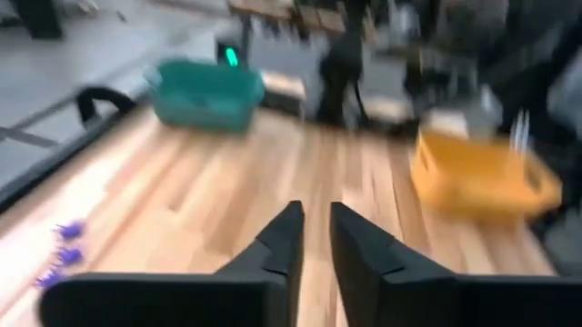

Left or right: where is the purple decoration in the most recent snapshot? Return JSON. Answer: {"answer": "left"}
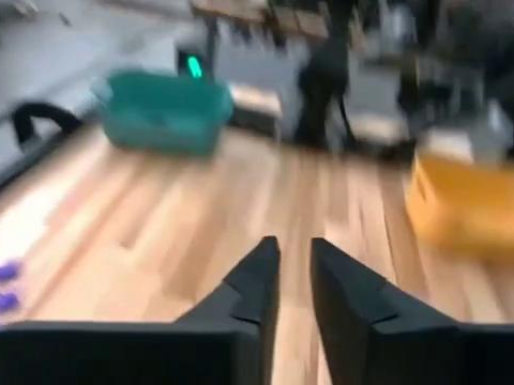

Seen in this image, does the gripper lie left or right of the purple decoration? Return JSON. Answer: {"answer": "right"}
